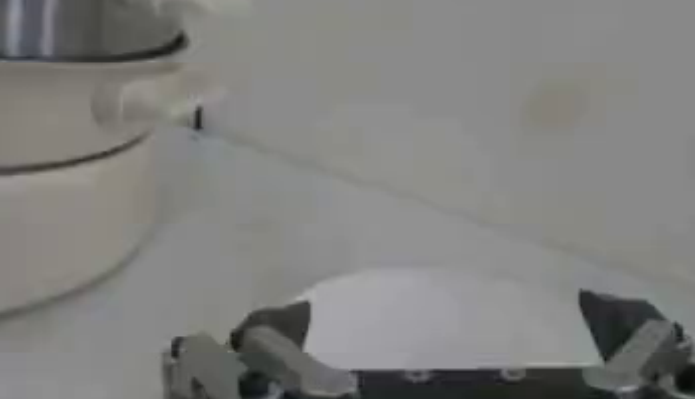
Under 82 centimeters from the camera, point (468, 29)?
Yes.
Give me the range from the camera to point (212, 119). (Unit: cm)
73.5 centimeters.
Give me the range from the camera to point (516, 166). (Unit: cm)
65.5 centimeters.
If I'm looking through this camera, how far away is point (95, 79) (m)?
0.342 meters.
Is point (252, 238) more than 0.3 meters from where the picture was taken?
Yes.
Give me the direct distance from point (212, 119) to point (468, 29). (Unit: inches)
11.7 inches.
